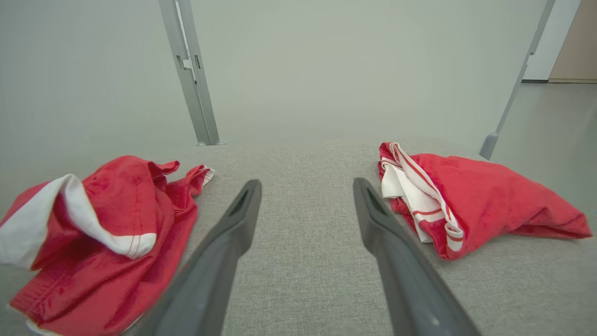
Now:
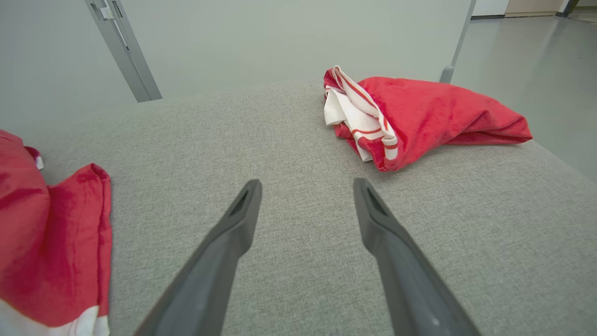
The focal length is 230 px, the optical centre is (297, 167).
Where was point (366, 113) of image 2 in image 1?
[424, 192]
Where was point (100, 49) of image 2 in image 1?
[176, 92]
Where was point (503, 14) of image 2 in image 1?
[547, 79]
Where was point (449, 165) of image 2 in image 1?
[507, 257]
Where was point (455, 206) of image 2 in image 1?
[516, 304]
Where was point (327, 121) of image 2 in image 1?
[384, 194]
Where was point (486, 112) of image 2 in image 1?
[545, 208]
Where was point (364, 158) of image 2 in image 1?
[422, 239]
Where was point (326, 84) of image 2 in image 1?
[382, 155]
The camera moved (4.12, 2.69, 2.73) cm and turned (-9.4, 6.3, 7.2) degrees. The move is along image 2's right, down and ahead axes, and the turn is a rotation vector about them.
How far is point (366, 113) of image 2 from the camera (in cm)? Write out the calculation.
Same point in image 1: (424, 192)
Lens distortion: small
Without the rotation = (424, 192) rotated by (9.4, -6.3, -7.2) degrees = (393, 140)
Disparity in x = 393 − 366 = 27 px
Pixels from centre = 393 − 297 = 96 px
Depth = (focal length × move right − pixels from centre × move ahead) / disparity = (230 × 4.12 − 96 × 2.73) / 27 = (947.6 − 262.08) / 27 = 685.52 / 27 = 25.4 cm
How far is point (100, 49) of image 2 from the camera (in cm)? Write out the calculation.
Same point in image 1: (176, 92)
Lens distortion: too large to triangulate
Depth by eye ≈ 56.8 cm
